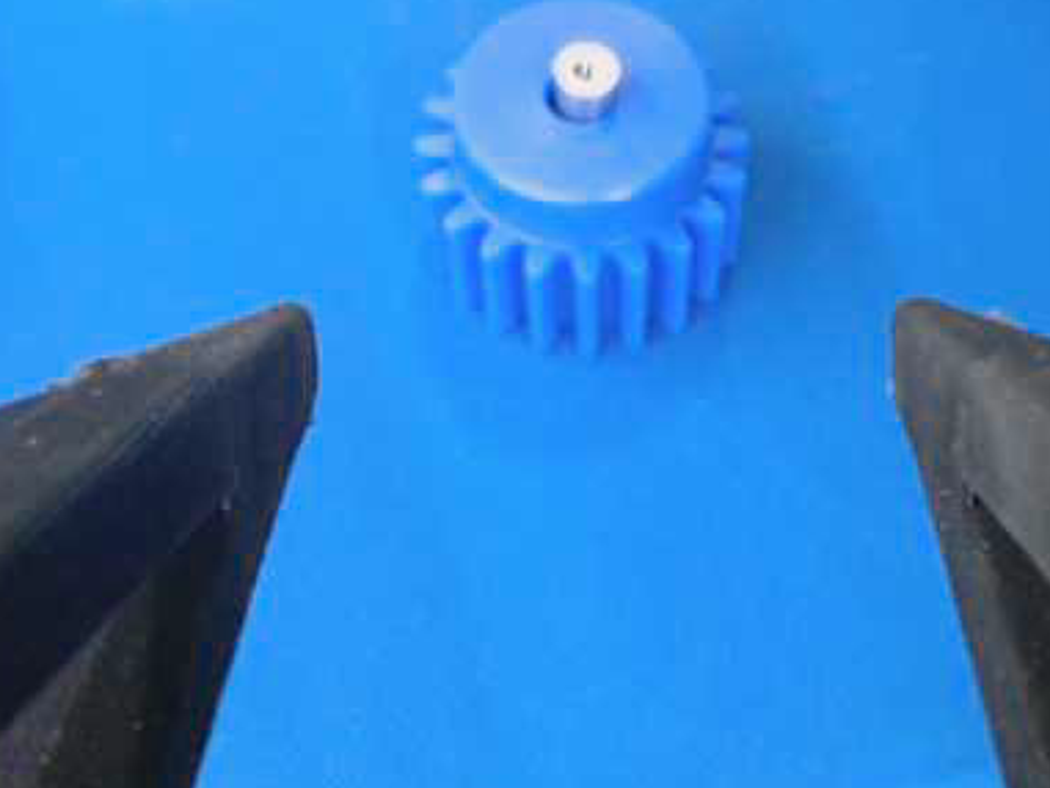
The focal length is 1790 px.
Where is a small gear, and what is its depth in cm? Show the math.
Position in the image: (585, 177)
Edge pixels: (532, 6), (644, 340)
Size in pixels = √((644 - 532)² + (340 - 6)²) = 352 px
Actual size ≈ 6.8 cm
Depth = focal length · actual size / size in pixels = 1790 · 6.8 / 352 = 34.6 cm
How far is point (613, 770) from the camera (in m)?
0.309
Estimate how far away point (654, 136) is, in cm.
32.9
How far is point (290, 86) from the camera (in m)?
0.390
